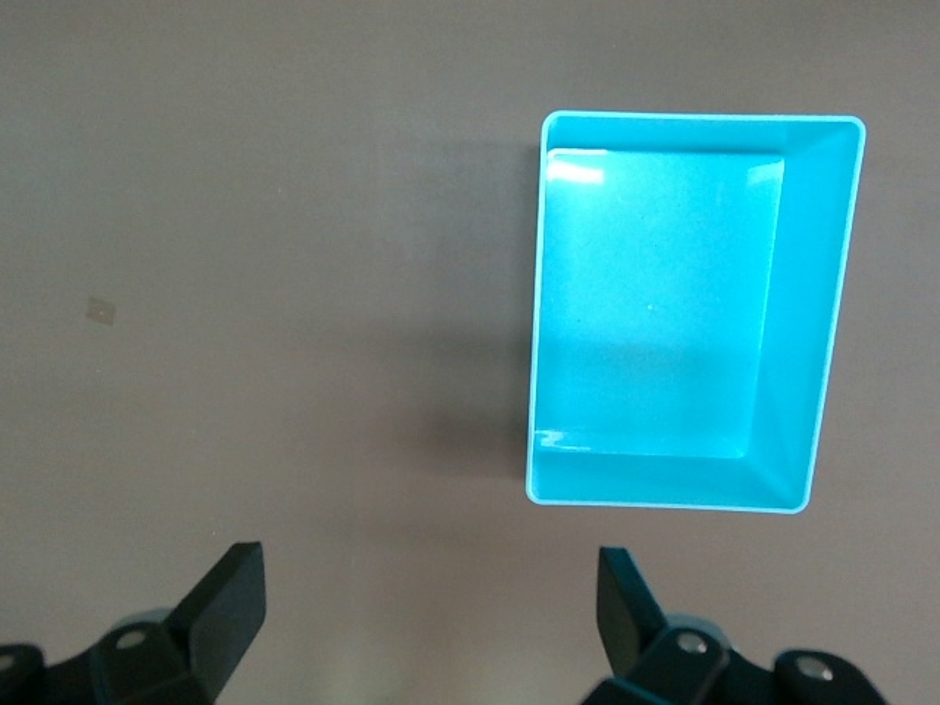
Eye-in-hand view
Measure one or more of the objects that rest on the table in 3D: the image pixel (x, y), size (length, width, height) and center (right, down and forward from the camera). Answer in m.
1. blue plastic tray: [689, 268], [0.318, 0.234, 0.095], [0.178, -0.033, 0.502] m

